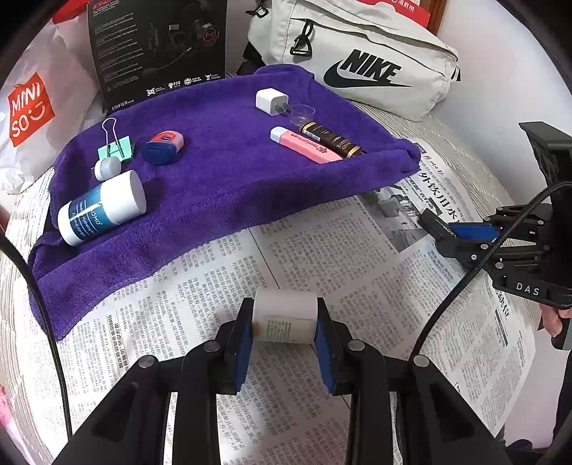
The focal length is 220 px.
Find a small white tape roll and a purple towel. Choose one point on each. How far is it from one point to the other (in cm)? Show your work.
Small white tape roll: at (285, 315), depth ≈ 10.1 cm
Purple towel: at (233, 180), depth ≈ 17.0 cm
Offset in the image plane ≈ 9.7 cm
Depth offset = 17.0 - 10.1 = 6.9 cm
Total distance = √(offset in the image plane² + depth offset²) = √(9.7² + 6.9²) = 11.9 cm
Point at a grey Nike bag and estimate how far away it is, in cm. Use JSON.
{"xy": [360, 67], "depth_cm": 22.7}
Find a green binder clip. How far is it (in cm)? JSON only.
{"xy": [122, 149], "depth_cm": 16.6}
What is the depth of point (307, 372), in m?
0.112
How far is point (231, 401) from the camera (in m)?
0.099
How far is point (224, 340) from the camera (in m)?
0.082
